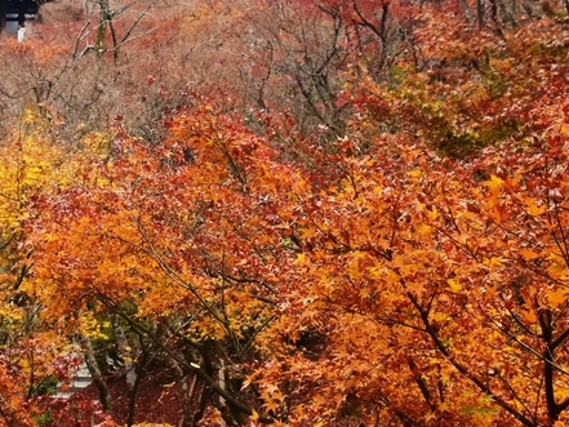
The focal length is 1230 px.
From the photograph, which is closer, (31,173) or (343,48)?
(31,173)

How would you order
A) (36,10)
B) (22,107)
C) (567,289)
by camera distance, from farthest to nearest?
1. (36,10)
2. (22,107)
3. (567,289)

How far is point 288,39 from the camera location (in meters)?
19.4

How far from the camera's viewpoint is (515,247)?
694cm

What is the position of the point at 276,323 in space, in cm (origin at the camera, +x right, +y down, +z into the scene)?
(-7, 91, 1032)

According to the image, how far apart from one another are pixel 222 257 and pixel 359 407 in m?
1.90

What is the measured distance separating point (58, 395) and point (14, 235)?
4994mm

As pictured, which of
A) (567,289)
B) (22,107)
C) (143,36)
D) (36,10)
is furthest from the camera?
(36,10)

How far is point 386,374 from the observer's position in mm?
7818

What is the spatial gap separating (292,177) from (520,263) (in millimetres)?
5100

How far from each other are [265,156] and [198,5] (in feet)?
41.9

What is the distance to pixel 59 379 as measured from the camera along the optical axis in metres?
12.8

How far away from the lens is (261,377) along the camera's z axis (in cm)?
981

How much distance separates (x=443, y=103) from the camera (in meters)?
13.2

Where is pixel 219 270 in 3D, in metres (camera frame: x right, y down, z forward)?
(-0.61, 0.53, 11.62)

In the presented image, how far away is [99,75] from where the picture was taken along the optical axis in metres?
20.2

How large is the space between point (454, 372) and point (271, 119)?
736cm

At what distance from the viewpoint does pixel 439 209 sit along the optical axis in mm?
7853

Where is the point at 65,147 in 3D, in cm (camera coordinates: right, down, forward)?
(-306, -92, 1699)

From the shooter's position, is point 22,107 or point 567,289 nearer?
point 567,289

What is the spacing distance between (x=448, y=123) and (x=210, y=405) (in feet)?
15.5

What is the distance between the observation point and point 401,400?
26.6ft

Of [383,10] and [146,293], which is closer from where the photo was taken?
[146,293]
